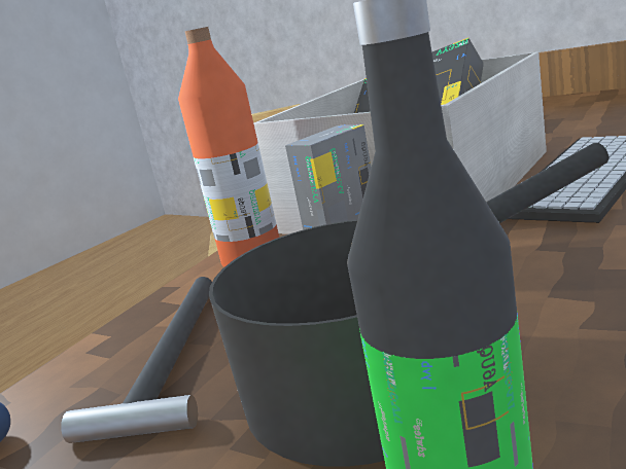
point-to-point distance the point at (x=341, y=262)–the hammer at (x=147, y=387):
20.8 cm
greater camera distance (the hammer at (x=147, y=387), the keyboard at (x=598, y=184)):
the keyboard
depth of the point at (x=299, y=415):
44.2 cm
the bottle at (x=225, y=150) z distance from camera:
80.4 cm
